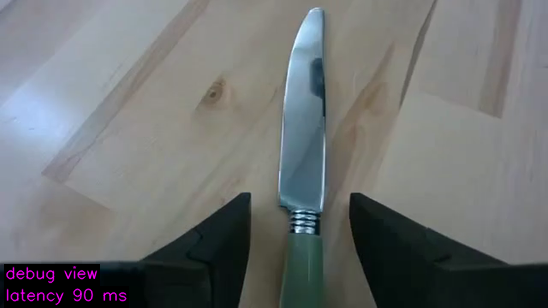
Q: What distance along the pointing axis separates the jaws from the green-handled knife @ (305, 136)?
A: 1.7 cm.
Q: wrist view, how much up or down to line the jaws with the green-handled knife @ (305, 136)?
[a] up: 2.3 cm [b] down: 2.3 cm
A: a
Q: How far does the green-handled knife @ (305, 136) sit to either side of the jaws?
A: Right: 0.2 cm.
